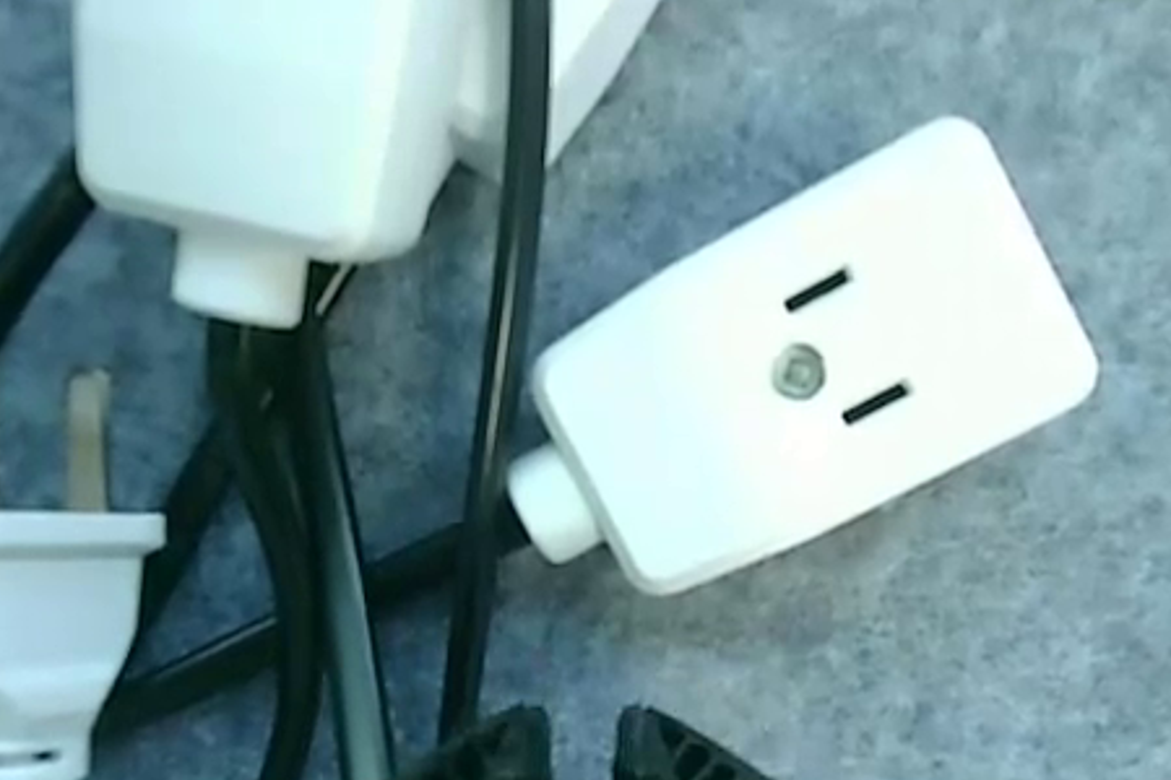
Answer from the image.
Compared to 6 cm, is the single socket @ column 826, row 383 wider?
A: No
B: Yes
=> A
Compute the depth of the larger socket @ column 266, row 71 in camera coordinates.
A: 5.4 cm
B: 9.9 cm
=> B
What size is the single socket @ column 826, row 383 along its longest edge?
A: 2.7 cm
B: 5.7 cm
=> B
